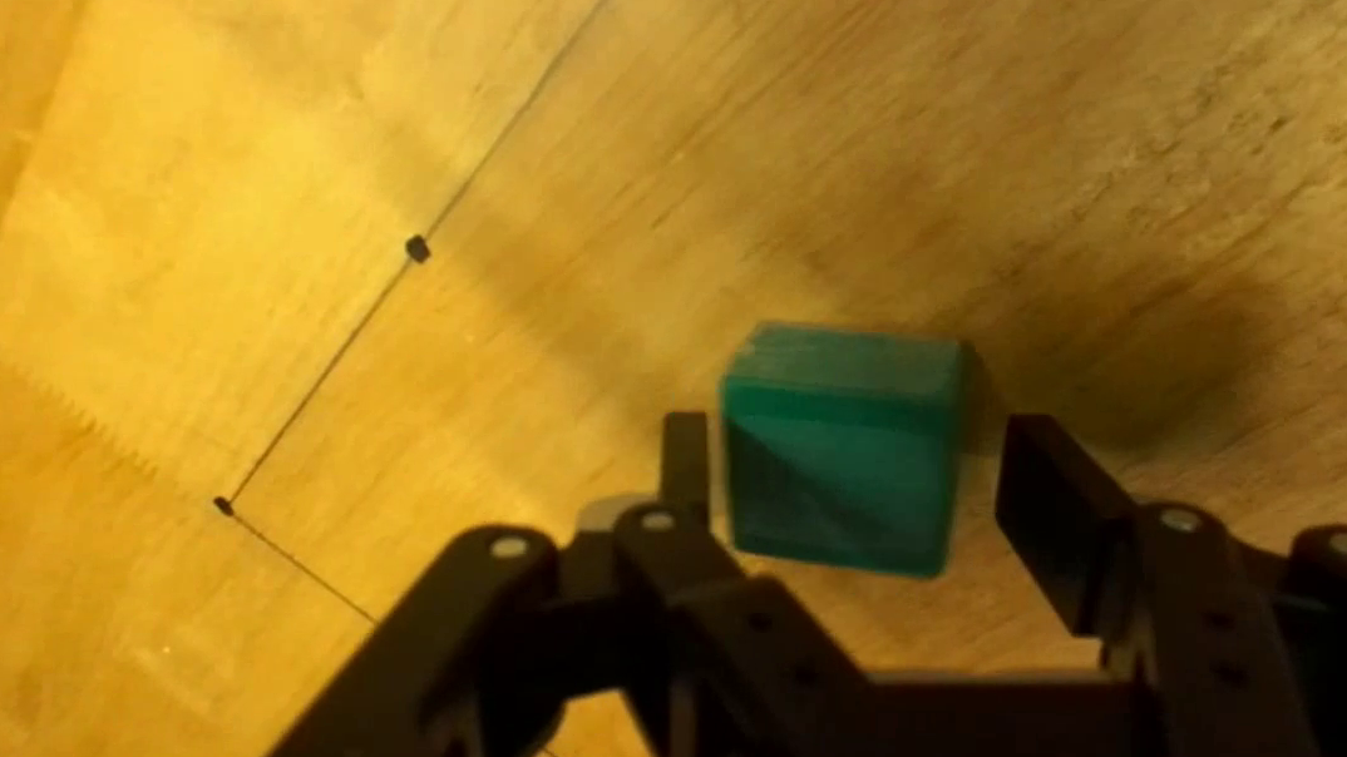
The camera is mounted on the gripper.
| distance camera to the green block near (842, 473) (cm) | 15.5 |
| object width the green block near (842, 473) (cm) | 4.0 |
